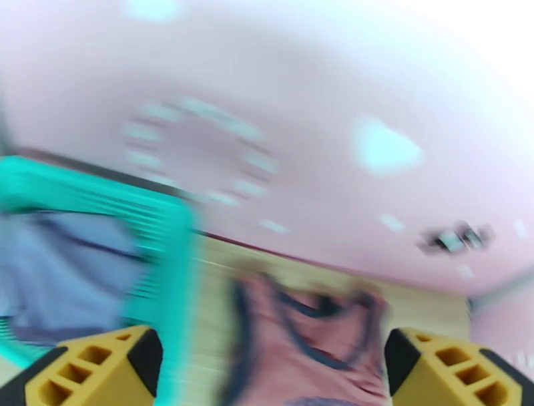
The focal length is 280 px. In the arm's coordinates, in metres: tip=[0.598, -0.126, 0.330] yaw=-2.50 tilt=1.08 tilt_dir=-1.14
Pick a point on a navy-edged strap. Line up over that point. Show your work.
Navy-edged strap: at (239, 375)
Where the gripper would land: (186, 355)
Offset right in the picture: about 0.071 m
Offset up in the picture: about -0.023 m
Picture right, in the arm's axes = (cos(yaw), sin(yaw)) = (cos(-2.50), sin(-2.50)) = (-0.801, -0.598)
Picture up, in the arm's axes = (-sin(yaw), cos(yaw)) = (0.598, -0.801)
Move = offset right * picture right + offset up * picture up = 0.071 * (-0.801, -0.598) + (-0.023) * (0.598, -0.801) = (-0.071, -0.024) m
Target = tip + move = (0.598, -0.126) + (-0.071, -0.024) = (0.527, -0.150) m
Distance to move = sqrt((-0.071)^2 + (-0.024)^2) = 0.075 m
Lined up before the move (within 0.02 m)? 0.075 >= 0.02, so no
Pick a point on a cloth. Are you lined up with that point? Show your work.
Cloth: at (310, 350)
Where the gripper would land: (186, 355)
Offset right in the picture: about 0.181 m
Offset up in the picture: about 0.016 m
Picture right, in the arm's axes = (cos(yaw), sin(yaw)) = (cos(-2.50), sin(-2.50)) = (-0.801, -0.598)
Picture up, in the arm's axes = (-sin(yaw), cos(yaw)) = (0.598, -0.801)
Move = offset right * picture right + offset up * picture up = 0.181 * (-0.801, -0.598) + 0.016 * (0.598, -0.801) = (-0.135, -0.121) m
Target = tip + move = (0.598, -0.126) + (-0.135, -0.121) = (0.463, -0.247) m
Distance to move = sqrt((-0.135)^2 + (-0.121)^2) = 0.181 m
Lined up (within 0.02 m)? 0.181 >= 0.02, so no
